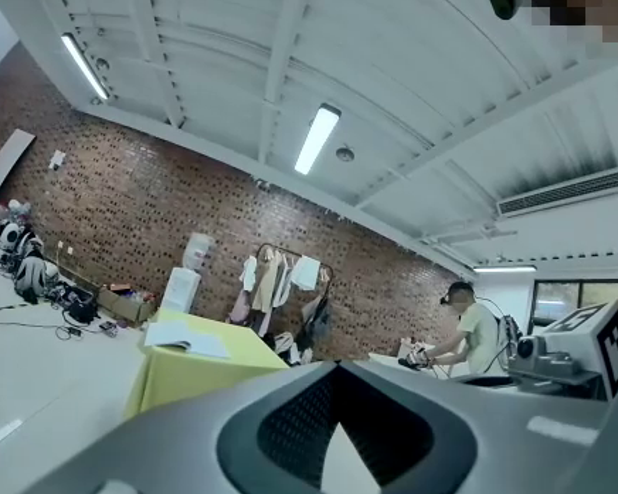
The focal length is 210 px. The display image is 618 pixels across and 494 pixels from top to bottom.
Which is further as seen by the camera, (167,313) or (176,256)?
(176,256)

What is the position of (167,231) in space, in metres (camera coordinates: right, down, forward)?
(-1.964, -0.233, 2.759)

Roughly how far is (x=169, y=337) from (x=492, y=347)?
1860 millimetres

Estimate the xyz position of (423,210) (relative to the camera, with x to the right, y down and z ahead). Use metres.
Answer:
(1.808, -0.610, 3.141)

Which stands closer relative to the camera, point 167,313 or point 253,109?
point 167,313

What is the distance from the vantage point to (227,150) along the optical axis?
10.149ft

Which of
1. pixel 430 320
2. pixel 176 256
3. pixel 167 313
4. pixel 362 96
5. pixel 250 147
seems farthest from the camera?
pixel 430 320

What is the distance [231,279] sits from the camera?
2.913 metres

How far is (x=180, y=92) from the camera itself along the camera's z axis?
2378 mm

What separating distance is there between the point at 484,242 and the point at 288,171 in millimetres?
3688

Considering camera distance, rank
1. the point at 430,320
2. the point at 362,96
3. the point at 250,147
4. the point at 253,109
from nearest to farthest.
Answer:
the point at 362,96
the point at 253,109
the point at 250,147
the point at 430,320

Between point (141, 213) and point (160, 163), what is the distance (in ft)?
2.569

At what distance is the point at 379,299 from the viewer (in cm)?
347.2

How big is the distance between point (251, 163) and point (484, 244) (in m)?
4.306

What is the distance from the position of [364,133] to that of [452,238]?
2.505 metres

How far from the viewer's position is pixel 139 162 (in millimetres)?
2732

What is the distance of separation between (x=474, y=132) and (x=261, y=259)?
258.4cm

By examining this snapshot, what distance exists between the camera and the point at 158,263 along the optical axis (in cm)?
267.2

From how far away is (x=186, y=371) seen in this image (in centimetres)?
69.1

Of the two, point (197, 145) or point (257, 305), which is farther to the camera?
point (197, 145)

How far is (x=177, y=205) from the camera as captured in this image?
2834mm

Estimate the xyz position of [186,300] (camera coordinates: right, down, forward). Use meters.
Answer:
(-1.511, 0.641, 2.434)

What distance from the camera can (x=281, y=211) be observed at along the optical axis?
3.219 m
